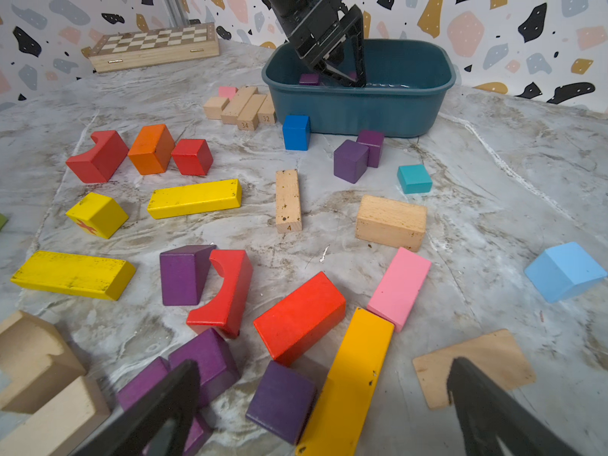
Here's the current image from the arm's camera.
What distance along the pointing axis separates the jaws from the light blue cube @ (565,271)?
9.1 centimeters
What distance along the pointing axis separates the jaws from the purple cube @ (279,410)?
2.1 centimeters
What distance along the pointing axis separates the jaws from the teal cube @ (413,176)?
20.9 centimeters
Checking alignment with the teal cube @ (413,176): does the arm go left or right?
right
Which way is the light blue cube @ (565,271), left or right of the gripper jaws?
right
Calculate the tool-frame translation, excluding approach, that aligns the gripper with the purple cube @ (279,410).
left by 2.7 centimeters, down by 6.0 centimeters
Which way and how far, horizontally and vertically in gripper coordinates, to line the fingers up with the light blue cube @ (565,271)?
right by 17.2 centimeters, down by 2.3 centimeters
